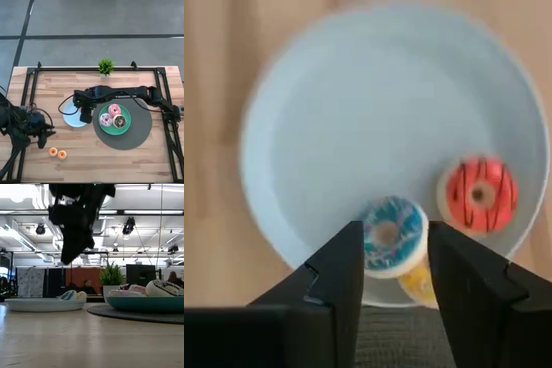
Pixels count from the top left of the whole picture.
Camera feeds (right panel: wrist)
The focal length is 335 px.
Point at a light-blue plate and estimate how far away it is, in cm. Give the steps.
Location: (351, 122)
Endpoints: (242, 139), (545, 126)
Size in pixels = √((545 − 242)² + (139 − 126)²) = 303 px
True size ≈ 19.0 cm
Distance from the camera = focal length × true size ÷ size in pixels = 335 × 19.0 ÷ 303 = 21.0 cm
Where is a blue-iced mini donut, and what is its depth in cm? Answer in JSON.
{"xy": [393, 234], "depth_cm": 18.8}
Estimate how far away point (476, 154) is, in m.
0.219
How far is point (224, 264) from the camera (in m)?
0.218
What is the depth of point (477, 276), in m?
0.072
